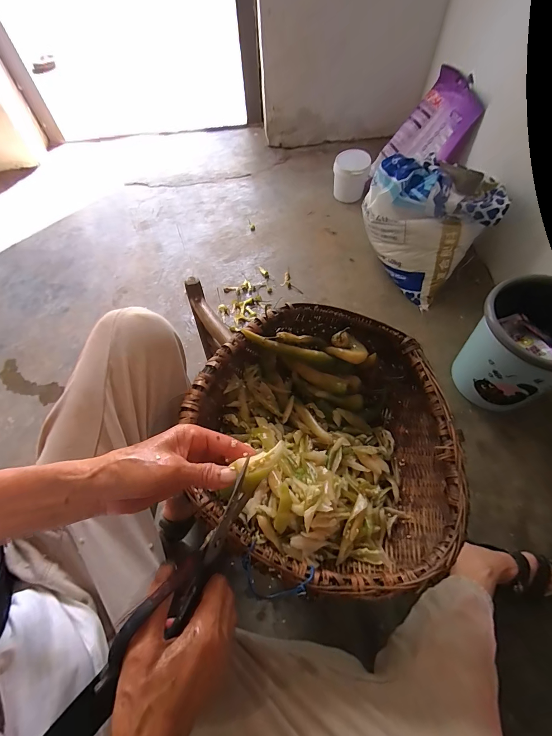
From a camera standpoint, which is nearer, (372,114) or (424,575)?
(424,575)

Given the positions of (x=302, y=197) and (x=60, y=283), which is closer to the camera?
(x=60, y=283)

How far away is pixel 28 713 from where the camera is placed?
0.26m

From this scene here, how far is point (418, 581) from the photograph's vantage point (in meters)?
0.33

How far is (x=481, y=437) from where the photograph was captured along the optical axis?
0.83 meters

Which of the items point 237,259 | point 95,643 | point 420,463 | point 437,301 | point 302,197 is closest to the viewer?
point 95,643

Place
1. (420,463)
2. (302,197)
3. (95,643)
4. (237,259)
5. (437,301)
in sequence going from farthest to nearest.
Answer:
(302,197)
(237,259)
(437,301)
(420,463)
(95,643)

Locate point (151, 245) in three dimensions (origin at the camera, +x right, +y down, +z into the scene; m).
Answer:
(-0.467, -0.461, 1.203)

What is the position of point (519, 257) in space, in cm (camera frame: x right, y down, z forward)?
(78.8, -35.8, 103.7)

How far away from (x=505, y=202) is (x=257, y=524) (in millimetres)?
1018

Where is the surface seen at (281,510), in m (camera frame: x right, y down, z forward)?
(0.006, 0.163, 0.366)

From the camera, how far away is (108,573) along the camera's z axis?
1.131 feet

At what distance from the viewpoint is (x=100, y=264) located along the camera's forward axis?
3.901 feet

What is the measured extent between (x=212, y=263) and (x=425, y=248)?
721 mm

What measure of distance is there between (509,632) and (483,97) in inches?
58.20

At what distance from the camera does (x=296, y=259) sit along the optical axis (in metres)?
1.19

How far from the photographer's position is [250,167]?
142.1 cm

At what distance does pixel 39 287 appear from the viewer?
1098 millimetres

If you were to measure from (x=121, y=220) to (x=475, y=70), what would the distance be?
134.4 cm

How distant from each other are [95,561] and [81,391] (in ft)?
0.61

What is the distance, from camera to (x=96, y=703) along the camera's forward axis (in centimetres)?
27.4

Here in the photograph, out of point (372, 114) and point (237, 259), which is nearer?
point (237, 259)

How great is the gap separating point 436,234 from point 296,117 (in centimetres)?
92.4
